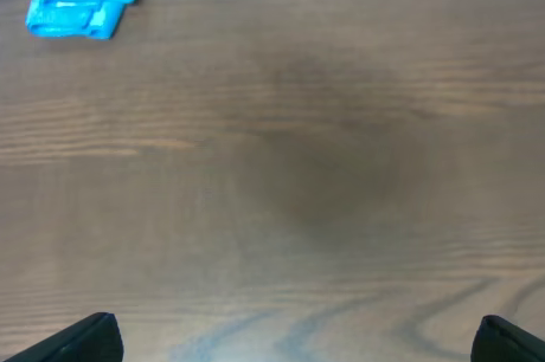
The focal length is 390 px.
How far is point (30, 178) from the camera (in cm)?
41.1
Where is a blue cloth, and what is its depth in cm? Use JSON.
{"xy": [75, 10], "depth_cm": 44.9}
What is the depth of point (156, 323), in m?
0.366
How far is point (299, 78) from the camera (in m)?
0.444
